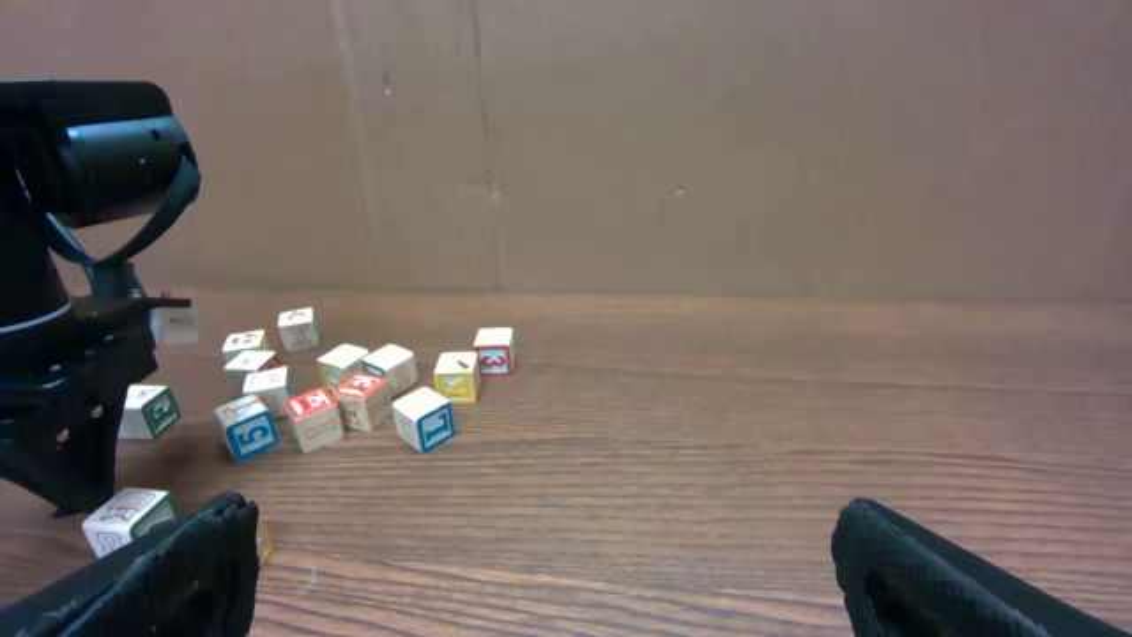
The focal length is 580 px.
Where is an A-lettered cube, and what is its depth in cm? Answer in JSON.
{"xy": [312, 407], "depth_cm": 40.4}
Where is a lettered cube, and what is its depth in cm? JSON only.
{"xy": [244, 418], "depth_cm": 40.0}
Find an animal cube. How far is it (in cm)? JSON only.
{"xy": [138, 506], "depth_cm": 32.3}
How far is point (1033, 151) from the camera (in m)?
0.508
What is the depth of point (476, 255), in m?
0.639
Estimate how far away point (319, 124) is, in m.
0.600
